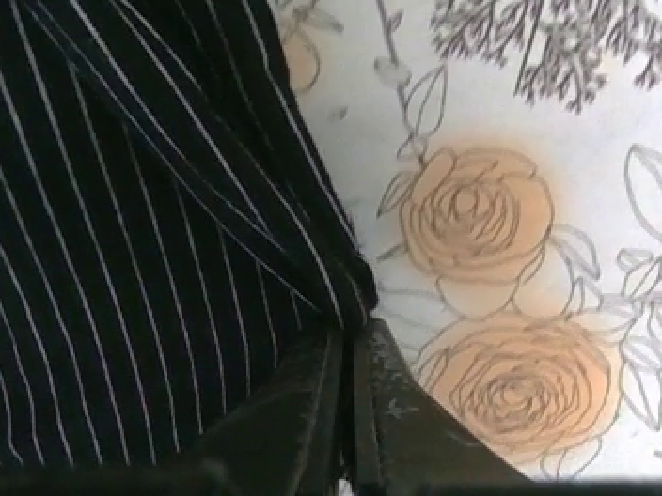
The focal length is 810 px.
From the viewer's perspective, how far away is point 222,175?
133 mm

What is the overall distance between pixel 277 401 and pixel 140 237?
53 millimetres

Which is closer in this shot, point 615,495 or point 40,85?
point 615,495

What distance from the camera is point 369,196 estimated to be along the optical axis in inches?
5.39

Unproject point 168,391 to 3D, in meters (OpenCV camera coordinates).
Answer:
(-0.031, 0.028, 0.158)

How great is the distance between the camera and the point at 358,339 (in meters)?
0.129

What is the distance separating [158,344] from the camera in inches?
5.99

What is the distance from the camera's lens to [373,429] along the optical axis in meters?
0.091

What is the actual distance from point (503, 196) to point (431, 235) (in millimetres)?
14

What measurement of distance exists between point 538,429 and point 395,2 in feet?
0.301

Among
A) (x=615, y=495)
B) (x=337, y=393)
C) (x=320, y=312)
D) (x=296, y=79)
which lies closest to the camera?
(x=615, y=495)

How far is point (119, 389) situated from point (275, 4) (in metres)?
0.081

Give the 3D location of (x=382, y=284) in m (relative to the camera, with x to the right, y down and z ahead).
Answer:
(0.009, 0.007, 0.146)

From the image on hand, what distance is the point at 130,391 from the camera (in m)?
0.158

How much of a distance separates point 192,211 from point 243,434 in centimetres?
5.8

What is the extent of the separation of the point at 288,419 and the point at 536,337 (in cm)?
7.2

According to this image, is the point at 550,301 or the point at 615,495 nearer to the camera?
the point at 615,495

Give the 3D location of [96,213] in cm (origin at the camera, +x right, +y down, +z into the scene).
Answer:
(-4.0, -0.6, 13.9)

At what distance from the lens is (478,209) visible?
0.449 feet

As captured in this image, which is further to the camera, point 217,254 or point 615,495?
point 217,254

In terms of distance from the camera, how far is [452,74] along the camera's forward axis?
12.4cm

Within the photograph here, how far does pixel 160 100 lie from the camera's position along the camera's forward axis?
0.414ft

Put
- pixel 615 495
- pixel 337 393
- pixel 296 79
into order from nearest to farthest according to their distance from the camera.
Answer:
pixel 615 495
pixel 337 393
pixel 296 79
